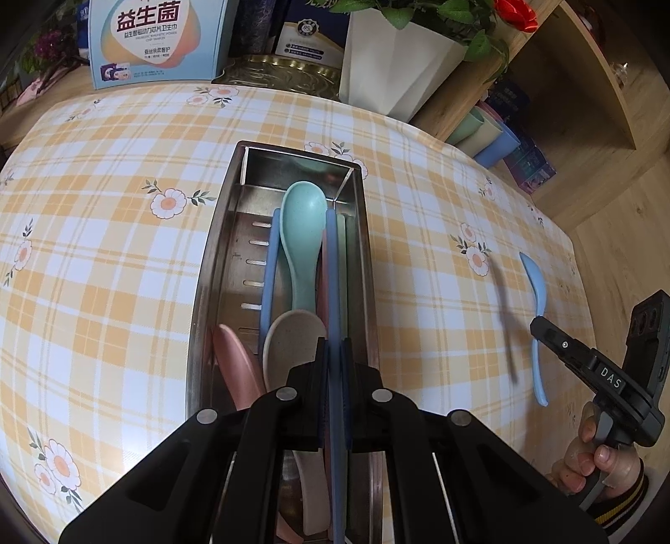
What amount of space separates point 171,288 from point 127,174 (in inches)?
5.01

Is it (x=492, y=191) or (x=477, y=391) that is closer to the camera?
(x=477, y=391)

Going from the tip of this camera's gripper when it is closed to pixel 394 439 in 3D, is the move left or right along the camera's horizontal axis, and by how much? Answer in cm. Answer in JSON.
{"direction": "right", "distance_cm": 1.7}

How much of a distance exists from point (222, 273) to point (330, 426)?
0.370ft

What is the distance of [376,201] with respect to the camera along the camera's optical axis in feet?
0.784

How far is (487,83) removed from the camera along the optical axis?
0.714 feet

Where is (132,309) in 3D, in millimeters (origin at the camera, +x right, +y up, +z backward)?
(-131, -20, -130)

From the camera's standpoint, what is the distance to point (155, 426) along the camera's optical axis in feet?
0.354

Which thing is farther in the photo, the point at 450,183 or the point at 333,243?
the point at 450,183

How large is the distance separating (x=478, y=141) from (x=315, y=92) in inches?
11.86

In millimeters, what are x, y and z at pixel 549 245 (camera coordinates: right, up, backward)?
(455, 69, -398)

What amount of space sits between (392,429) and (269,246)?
0.144m

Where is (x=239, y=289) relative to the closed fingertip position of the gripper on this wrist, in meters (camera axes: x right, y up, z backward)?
(-0.061, 0.027, -0.031)

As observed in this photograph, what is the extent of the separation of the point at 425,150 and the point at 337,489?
1.225ft

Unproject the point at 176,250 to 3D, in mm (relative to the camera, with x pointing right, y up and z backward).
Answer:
(-110, 19, -156)

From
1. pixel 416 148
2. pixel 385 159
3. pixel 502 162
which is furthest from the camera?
pixel 502 162

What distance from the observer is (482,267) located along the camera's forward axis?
26.2cm

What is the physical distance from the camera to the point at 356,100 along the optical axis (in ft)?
1.012

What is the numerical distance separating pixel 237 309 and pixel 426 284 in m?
0.157

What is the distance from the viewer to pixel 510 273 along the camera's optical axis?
0.282 m

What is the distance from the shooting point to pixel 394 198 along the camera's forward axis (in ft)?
0.823

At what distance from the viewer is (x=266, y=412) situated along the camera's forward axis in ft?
0.229

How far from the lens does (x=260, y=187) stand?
20.0 centimetres

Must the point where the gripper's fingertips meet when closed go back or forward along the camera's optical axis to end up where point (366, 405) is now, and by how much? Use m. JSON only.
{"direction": "back", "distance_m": 0.052}

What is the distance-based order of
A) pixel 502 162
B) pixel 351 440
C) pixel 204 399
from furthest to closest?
pixel 502 162, pixel 204 399, pixel 351 440

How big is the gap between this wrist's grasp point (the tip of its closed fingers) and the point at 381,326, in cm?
6.7
